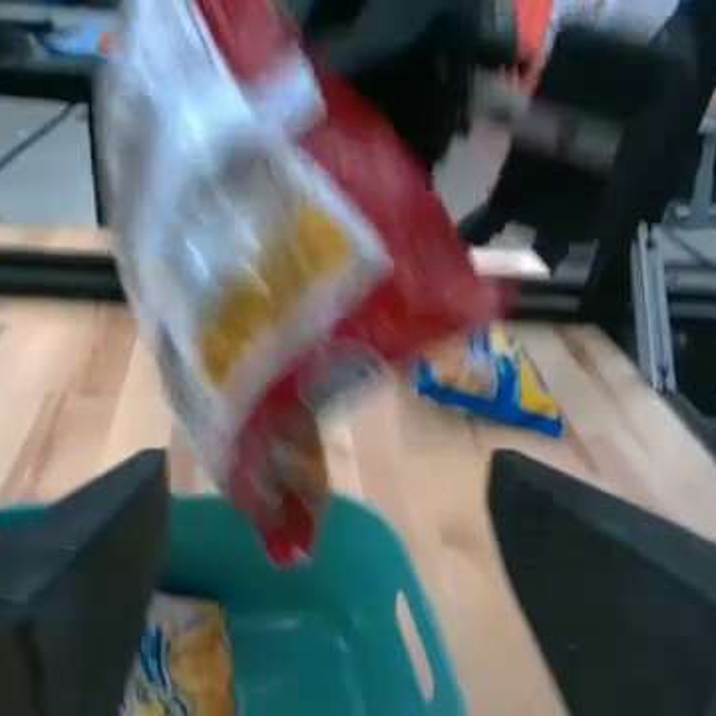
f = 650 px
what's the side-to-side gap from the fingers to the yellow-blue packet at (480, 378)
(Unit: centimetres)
Right 14.6 centimetres.
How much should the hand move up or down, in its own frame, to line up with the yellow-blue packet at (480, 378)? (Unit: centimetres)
Down 12.2 centimetres.
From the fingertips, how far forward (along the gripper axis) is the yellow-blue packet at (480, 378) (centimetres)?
Approximately 36.0 centimetres.
